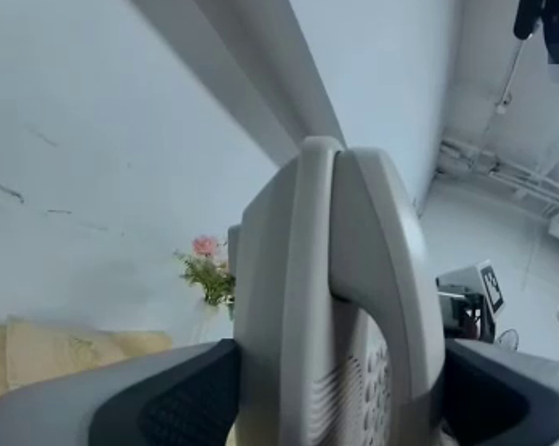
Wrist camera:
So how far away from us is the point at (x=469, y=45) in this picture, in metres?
Along the camera's viewing axis, the point at (x=469, y=45) is 1.24 metres out.
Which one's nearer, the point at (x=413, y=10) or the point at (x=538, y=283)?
Comparing the point at (x=413, y=10) with the point at (x=538, y=283), the nearer to the camera is the point at (x=413, y=10).
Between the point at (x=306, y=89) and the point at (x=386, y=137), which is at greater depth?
Of the point at (x=306, y=89) and the point at (x=386, y=137), the more distant from the viewpoint is the point at (x=386, y=137).
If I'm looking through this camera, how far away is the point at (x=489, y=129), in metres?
The photo places the point at (x=489, y=129) at a depth of 1.77 metres.
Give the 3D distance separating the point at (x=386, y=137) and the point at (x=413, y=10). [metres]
distance from the point at (x=386, y=137) to the point at (x=413, y=10) is roughly 0.52 metres
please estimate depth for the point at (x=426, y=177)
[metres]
The point at (x=426, y=177) appears at a camera distance of 2.32 metres.
